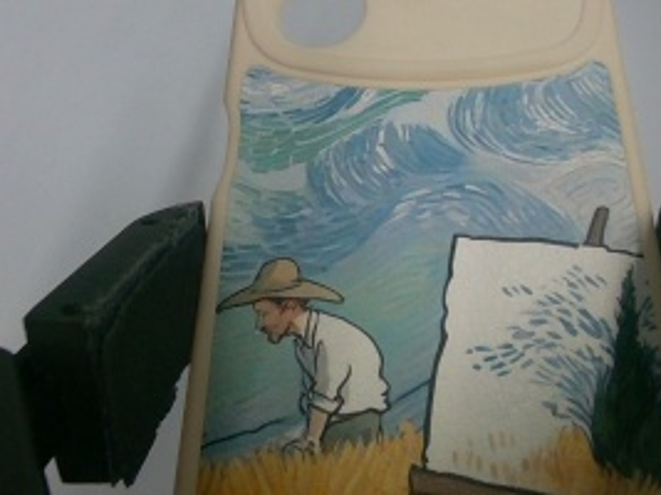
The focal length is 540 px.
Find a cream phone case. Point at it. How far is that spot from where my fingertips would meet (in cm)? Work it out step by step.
Where the fingertips would meet: at (427, 233), depth ≈ 11.4 cm
Cream phone case: at (434, 355), depth ≈ 7.7 cm
Forward = object depth - fingertip depth = 7.7 - 11.4 = -3.7 cm
Right of the fingertips ≈ -0.2 cm
Down from the fingertips ≈ 1.5 cm
Distance = √(forward² + right² + down²) = √((-3.7)² + (-0.2)² + 1.5²) = 4.0 cm
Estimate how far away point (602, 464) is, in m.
0.072
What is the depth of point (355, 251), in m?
0.084
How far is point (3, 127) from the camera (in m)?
0.228
